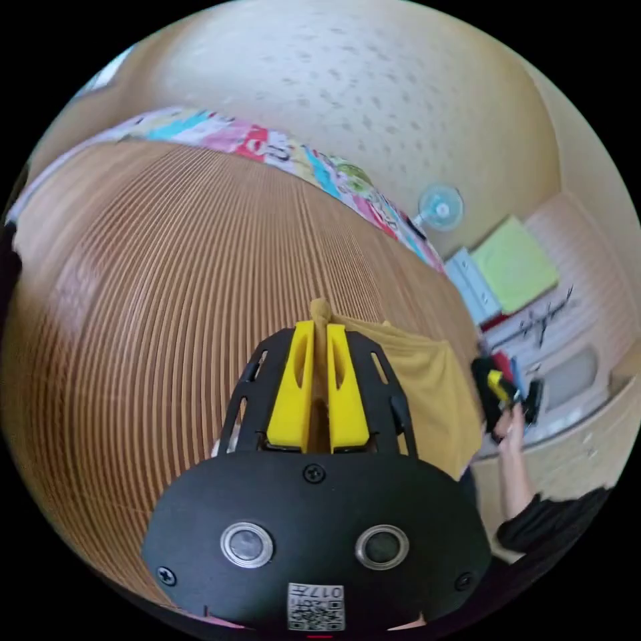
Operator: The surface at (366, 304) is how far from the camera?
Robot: roughly 33.4 cm
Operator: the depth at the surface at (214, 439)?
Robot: roughly 11.8 cm
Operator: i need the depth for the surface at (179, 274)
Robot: roughly 16.2 cm
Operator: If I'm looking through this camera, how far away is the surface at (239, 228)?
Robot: roughly 24.1 cm
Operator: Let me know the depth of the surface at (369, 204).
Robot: roughly 78.9 cm
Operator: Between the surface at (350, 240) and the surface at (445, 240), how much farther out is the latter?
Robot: roughly 119.9 cm
